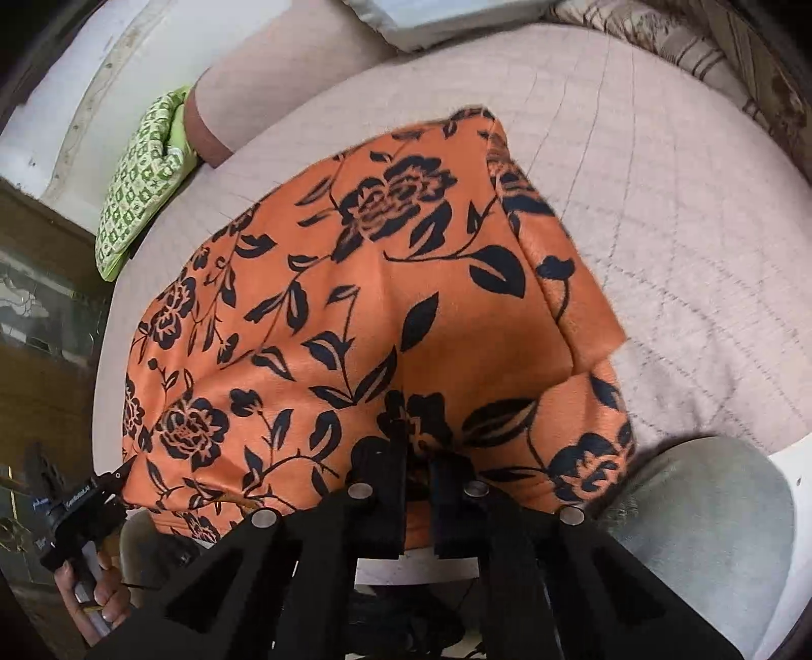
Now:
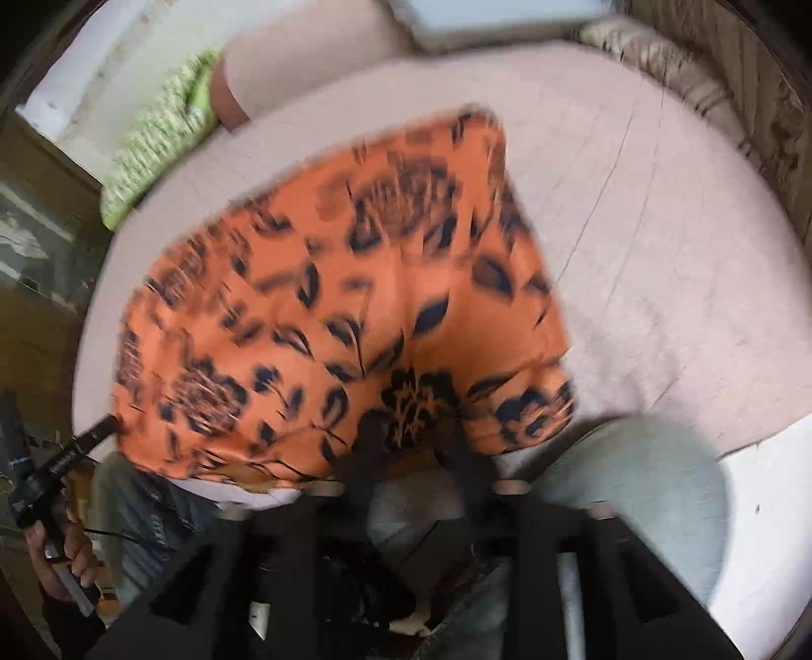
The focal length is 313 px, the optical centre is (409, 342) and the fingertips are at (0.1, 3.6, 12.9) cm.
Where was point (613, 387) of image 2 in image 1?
[672, 413]
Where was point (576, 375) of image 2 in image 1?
[630, 406]
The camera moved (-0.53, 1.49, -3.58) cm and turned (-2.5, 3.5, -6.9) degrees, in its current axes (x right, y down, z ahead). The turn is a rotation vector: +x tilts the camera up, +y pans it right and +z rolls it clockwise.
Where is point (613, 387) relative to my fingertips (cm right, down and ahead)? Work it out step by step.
In image 1: (672, 413)
Lens distortion: too large to triangulate
Estimated depth ≈ 14.8 cm
Right of the camera ≈ 11.6 cm
Down from the camera ≈ 2.5 cm
From the fingertips = (right, down, depth) - fingertips = (11.6, 2.5, 14.8) - (0.1, 3.6, 12.9) = (11.5, -1.1, 1.9) cm
Between the fingers? no
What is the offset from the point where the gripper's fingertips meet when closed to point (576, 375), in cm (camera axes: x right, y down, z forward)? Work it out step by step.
In image 1: (630, 406)
Lens distortion: too large to triangulate
Estimated depth ≈ 15.7 cm
Right of the camera ≈ 9.4 cm
Down from the camera ≈ 1.9 cm
From the fingertips = (right, down, depth) - fingertips = (9.4, 1.9, 15.7) - (0.1, 3.6, 12.9) = (9.3, -1.7, 2.8) cm
Between the fingers? no
